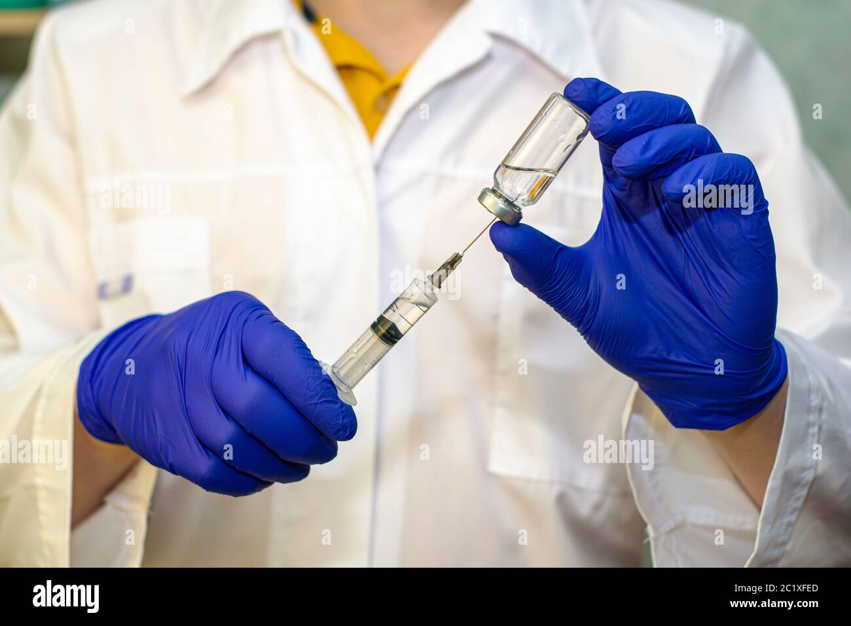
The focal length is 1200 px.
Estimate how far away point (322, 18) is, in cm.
69.1
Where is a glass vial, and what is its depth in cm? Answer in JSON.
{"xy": [536, 158], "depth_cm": 51.3}
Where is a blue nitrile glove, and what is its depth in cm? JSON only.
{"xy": [666, 262], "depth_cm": 53.1}
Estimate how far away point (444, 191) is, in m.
0.638
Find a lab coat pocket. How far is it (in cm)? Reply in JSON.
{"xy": [552, 395], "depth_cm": 63.5}
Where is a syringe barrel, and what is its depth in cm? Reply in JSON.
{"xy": [382, 336], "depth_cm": 52.4}
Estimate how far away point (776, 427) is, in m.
0.541
